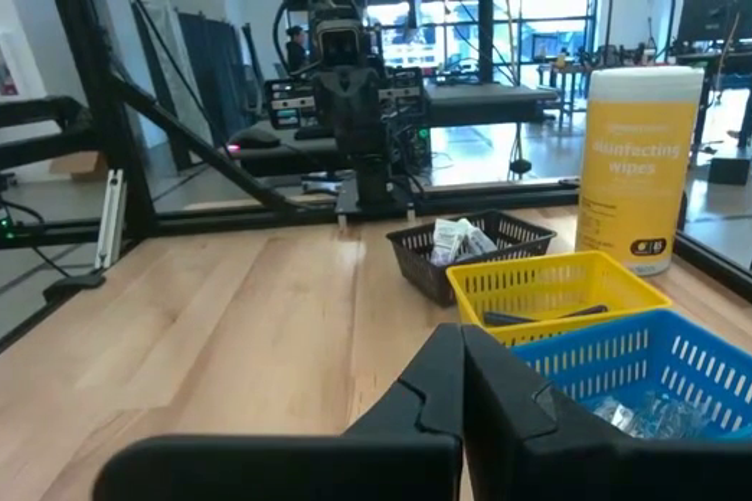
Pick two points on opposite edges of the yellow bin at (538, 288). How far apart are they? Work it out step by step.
Real span: about 15.7 cm
Edge pixels: (460, 309), (651, 287)
Span in pixels = sqrt((651 - 460)^2 + (309 - 287)^2) = 192 px
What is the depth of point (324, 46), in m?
0.543
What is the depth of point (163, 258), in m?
0.638
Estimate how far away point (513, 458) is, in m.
0.063
